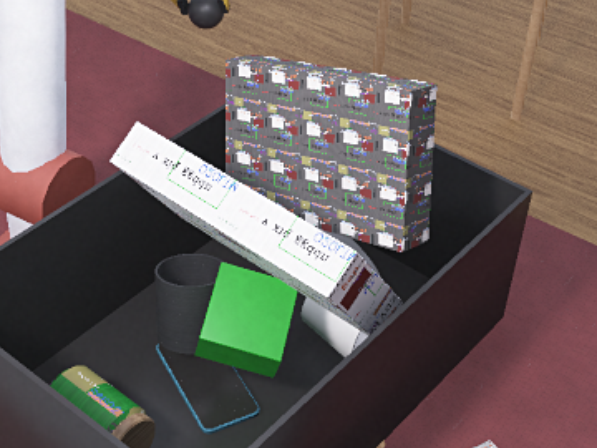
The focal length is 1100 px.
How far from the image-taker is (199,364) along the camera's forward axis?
1.393 meters

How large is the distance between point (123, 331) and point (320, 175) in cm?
35.8

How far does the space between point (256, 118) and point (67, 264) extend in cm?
29.2

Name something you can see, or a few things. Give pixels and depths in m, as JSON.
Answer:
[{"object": "phone", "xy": [209, 390], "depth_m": 1.361}, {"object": "box", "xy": [247, 321], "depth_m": 1.282}]

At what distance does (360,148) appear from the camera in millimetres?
1238

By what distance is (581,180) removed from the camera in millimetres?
2738

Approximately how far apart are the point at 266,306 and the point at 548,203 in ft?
4.970

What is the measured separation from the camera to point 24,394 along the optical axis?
1.122 m

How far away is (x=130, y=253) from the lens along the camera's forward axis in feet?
4.704

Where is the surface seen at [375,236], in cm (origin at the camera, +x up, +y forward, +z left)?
(-1.4, 125.3, -8.7)

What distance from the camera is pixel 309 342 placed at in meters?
1.441

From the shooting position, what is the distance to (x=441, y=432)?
1.346 metres

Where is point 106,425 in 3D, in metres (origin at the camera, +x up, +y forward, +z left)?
(-0.225, 1.230, 0.214)

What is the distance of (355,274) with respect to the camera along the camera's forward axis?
1.118m
